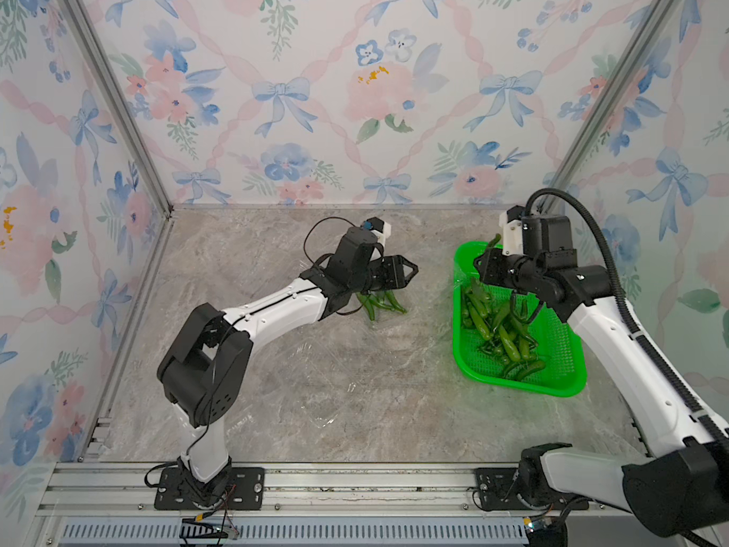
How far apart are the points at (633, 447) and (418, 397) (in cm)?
43.7
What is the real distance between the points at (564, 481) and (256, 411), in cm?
57.6
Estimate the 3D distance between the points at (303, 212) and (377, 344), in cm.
47.7
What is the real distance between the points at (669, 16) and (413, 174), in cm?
63.4
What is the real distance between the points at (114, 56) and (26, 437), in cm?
79.8
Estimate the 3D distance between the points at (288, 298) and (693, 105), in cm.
89.7
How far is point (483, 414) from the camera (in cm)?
85.1
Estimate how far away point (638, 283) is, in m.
0.899
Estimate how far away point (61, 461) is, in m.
0.797
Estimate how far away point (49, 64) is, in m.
0.764
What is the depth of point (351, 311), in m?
0.621
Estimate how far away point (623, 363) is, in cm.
46.8
